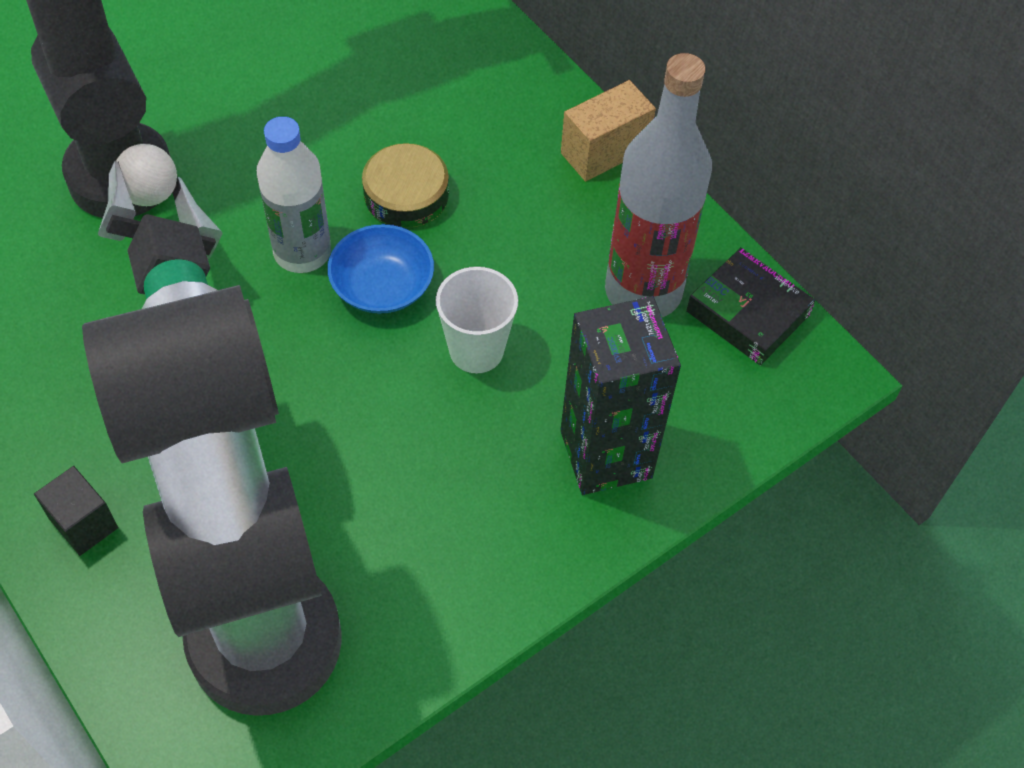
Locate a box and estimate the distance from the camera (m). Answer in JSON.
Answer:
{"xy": [750, 305], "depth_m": 1.302}

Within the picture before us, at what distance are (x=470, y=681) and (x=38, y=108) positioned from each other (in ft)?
2.505

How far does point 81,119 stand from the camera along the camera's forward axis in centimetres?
124.5

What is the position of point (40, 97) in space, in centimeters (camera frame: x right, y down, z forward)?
(-49.3, -29.9, 144.7)

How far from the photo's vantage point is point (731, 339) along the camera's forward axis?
1305 millimetres

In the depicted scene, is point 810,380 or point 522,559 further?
point 810,380

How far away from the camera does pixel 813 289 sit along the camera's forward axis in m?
1.804

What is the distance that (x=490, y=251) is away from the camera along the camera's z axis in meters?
1.360

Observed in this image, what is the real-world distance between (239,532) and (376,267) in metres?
0.455

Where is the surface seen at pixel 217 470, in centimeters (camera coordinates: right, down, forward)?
(-19.5, 5.7, 91.8)

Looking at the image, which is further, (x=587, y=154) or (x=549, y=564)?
(x=587, y=154)

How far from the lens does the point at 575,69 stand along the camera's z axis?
58.56 inches

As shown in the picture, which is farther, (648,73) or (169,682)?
(648,73)

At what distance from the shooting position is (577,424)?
3.856 ft

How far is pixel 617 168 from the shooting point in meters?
1.419

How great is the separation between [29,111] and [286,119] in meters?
0.381

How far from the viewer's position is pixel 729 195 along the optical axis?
185.5 cm

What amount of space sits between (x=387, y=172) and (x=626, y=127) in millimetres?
241
